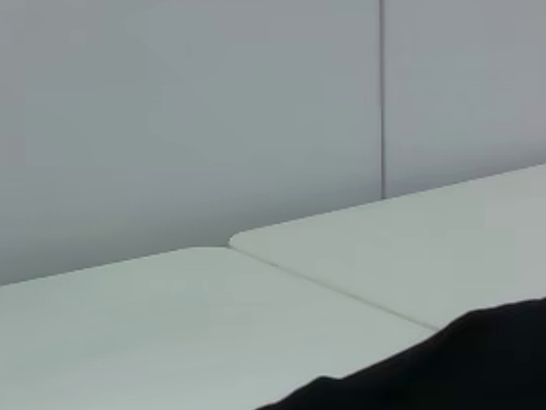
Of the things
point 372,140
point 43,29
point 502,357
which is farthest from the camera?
point 372,140

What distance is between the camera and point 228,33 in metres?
0.917

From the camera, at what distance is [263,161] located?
0.956 metres

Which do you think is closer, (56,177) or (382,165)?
(56,177)

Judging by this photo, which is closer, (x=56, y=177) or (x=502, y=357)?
(x=502, y=357)

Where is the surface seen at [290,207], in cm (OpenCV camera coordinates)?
(1.4, 0.2, 97.8)

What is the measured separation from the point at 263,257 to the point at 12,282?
0.642 ft

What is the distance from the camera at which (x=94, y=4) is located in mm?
860

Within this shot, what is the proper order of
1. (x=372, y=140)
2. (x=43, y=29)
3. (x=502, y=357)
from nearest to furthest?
(x=502, y=357) < (x=43, y=29) < (x=372, y=140)

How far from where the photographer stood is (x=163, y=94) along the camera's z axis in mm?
901

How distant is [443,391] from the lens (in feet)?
1.913

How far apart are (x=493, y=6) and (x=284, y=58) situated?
0.665ft

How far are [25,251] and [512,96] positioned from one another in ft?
1.503

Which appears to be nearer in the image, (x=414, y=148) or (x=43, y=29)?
(x=43, y=29)

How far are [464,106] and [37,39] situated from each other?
39.1 cm

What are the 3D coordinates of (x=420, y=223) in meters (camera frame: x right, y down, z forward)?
(0.114, 0.014, 0.915)

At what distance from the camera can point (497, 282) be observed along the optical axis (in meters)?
0.761

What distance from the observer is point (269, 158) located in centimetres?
95.8

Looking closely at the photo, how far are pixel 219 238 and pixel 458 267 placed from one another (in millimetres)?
228

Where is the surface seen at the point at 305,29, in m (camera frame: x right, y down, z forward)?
(0.025, -0.141, 0.948)

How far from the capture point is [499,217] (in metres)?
0.915

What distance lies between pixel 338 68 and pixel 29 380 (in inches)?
17.29

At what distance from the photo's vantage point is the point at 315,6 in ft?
3.111
